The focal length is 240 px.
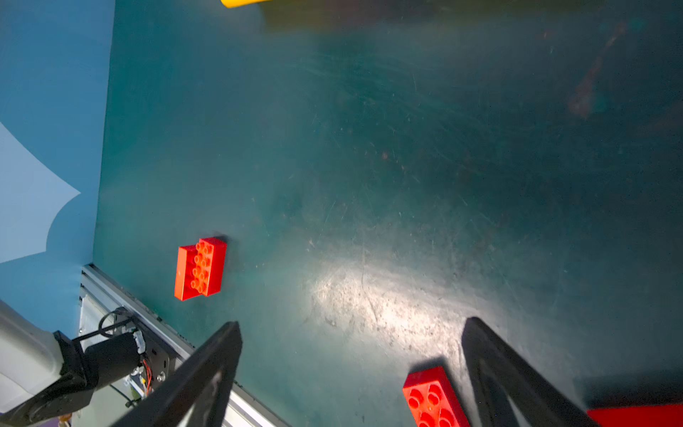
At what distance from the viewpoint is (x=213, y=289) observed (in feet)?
1.029

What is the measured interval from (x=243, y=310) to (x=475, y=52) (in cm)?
34.6

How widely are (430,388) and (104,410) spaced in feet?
2.223

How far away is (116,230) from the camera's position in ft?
1.578

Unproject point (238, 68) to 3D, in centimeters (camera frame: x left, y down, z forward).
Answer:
(13.5, -16.1, 31.5)

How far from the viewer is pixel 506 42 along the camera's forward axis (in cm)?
17.5

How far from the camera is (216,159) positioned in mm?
332

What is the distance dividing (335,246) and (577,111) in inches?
8.05

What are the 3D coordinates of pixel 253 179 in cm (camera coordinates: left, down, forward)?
(10.9, -2.4, 29.6)

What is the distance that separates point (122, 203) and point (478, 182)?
0.607 m

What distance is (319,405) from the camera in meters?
0.245

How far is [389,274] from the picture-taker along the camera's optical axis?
0.213m

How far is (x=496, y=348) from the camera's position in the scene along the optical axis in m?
0.075

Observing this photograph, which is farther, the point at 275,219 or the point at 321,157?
the point at 275,219

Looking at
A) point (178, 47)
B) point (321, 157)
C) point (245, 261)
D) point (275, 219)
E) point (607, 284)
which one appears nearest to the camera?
point (607, 284)

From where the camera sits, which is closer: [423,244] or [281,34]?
[423,244]

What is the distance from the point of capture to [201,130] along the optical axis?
35.0cm
